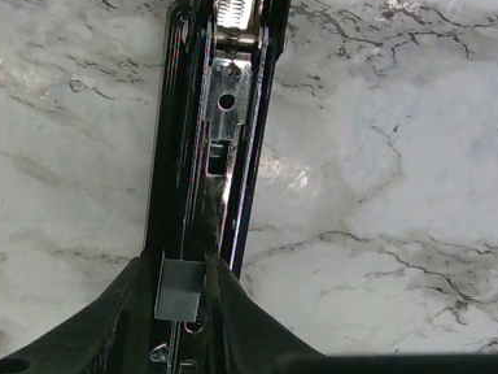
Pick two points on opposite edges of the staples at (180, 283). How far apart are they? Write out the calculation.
True size ≈ 2.0 cm
Opposite edges: (174, 321), (184, 260)
Apparent size = √((184 − 174)² + (321 − 260)²) = 62 px
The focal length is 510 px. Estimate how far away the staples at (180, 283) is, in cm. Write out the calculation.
Distance from the camera = focal length × true size ÷ apparent size = 510 × 2.0 ÷ 62 = 16.5 cm
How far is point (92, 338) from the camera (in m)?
0.088
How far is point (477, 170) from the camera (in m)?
0.178
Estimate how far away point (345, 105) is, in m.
0.163
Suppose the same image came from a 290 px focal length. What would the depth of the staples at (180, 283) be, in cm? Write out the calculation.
Distance from the camera = focal length × true size ÷ apparent size = 290 × 2.0 ÷ 62 = 9.4 cm
